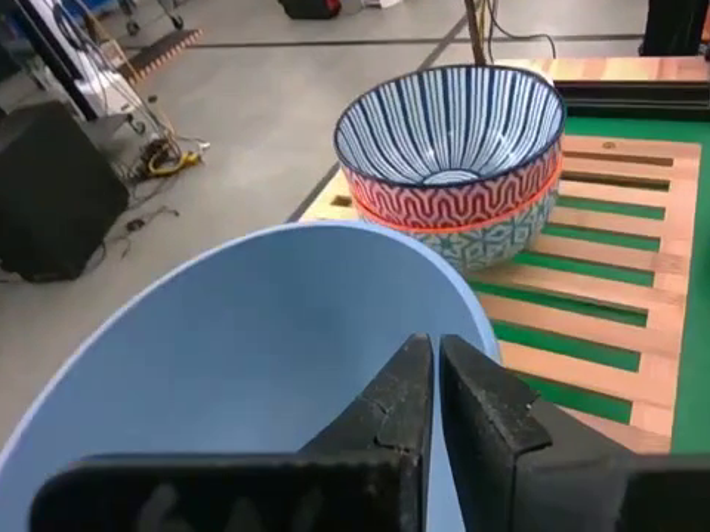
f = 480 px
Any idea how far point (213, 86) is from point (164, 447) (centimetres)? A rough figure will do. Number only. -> 348
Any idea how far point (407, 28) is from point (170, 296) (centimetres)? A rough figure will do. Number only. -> 338
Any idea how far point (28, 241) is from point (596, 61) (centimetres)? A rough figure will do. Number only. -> 211
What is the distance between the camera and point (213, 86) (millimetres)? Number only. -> 3287
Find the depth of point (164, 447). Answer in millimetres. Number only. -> 160
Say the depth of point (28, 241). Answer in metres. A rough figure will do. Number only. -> 1.99
